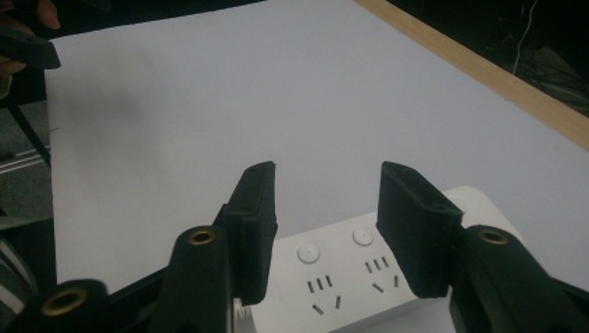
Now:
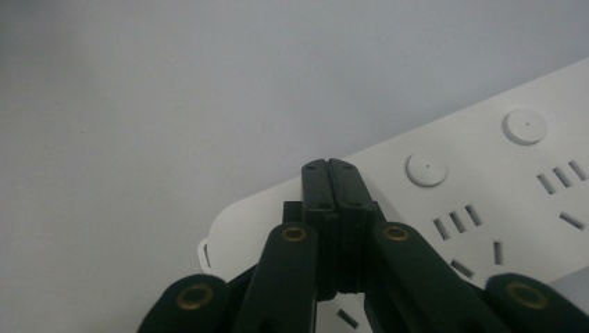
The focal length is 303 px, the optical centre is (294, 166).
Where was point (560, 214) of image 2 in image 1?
[373, 284]
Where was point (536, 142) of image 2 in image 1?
[367, 245]
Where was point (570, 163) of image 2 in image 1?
[382, 257]
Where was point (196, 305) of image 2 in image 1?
on the gripper
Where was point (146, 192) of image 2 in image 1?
hidden
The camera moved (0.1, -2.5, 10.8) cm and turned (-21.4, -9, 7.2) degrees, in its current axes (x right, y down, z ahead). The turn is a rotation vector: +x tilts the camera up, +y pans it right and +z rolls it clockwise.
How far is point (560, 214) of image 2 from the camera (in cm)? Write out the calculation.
In image 1: (373, 284)
Lens distortion: small
Corrected for the turn = (373, 284) rotated by (21.4, 9, -7.2) degrees = (427, 155)
Disparity in x = 427 - 560 = -133 px
Pixels from centre = 427 - 294 = 133 px
Depth = (focal length * move right - pixels from centre * move ahead) / disparity = (303 * 0.1 - 133 * 10.8) / (-133) = (30.3 - 1436.4) / (-133) = -1406.1 / (-133) = 10.6 cm
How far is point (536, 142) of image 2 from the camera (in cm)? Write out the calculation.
In image 1: (367, 245)
Lens distortion: small
Corrected for the turn = (367, 245) rotated by (21.4, 9, -7.2) degrees = (421, 118)
Disparity in x = 421 - 536 = -115 px
Pixels from centre = 421 - 294 = 127 px
Depth = (focal length * move right - pixels from centre * move ahead) / disparity = (303 * 0.1 - 127 * 10.8) / (-115) = (30.3 - 1371.6) / (-115) = -1341.3 / (-115) = 11.7 cm
